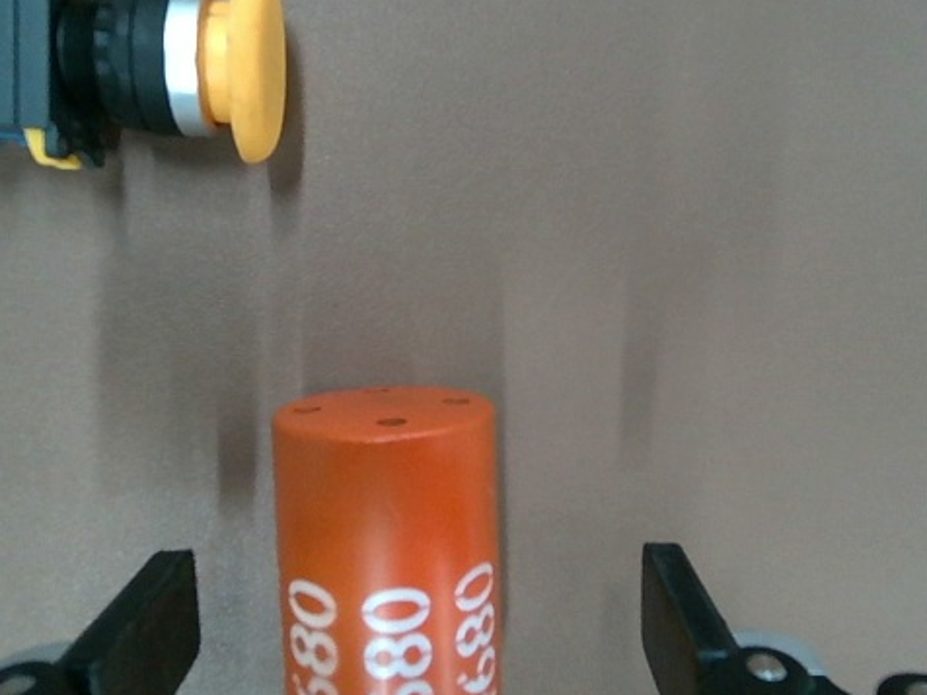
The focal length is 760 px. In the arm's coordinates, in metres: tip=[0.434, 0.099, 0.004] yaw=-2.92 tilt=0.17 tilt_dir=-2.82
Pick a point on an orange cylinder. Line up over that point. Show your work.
Orange cylinder: at (390, 565)
Spot straight below the gripper: (424, 564)
Error right in the image ~ -0.009 m
Error up in the image ~ 0.010 m
Image right, in the arm's axes = (cos(yaw), sin(yaw)) = (cos(-2.92), sin(-2.92)) = (-0.976, -0.220)
Image up, in the arm's axes = (-sin(yaw), cos(yaw)) = (0.220, -0.976)
Move = error right * image right + error up * image up = -0.009 * (-0.976, -0.220) + 0.010 * (0.220, -0.976) = (0.011, -0.008) m
New position = tip + move = (0.434, 0.099) + (0.011, -0.008) = (0.445, 0.091) m
Distance to move = sqrt(0.011**2 + (-0.008)**2) = 0.014 m
Lined up to begin with (within 0.02 m)? 0.014 < 0.02, so yes
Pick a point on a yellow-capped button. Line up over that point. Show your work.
Yellow-capped button: at (78, 45)
Spot straight below the gripper: (424, 564)
Error right in the image ~ -0.062 m
Error up in the image ~ 0.108 m
Image right, in the arm's axes = (cos(yaw), sin(yaw)) = (cos(-2.92), sin(-2.92)) = (-0.976, -0.220)
Image up, in the arm's axes = (-sin(yaw), cos(yaw)) = (0.220, -0.976)
Move = error right * image right + error up * image up = -0.062 * (-0.976, -0.220) + 0.108 * (0.220, -0.976) = (0.084, -0.092) m
New position = tip + move = (0.434, 0.099) + (0.084, -0.092) = (0.518, 0.007) m
Distance to move = sqrt(0.084**2 + (-0.092)**2) = 0.125 m
Lined up to begin with (within 0.02 m)? 0.125 >= 0.02, so no
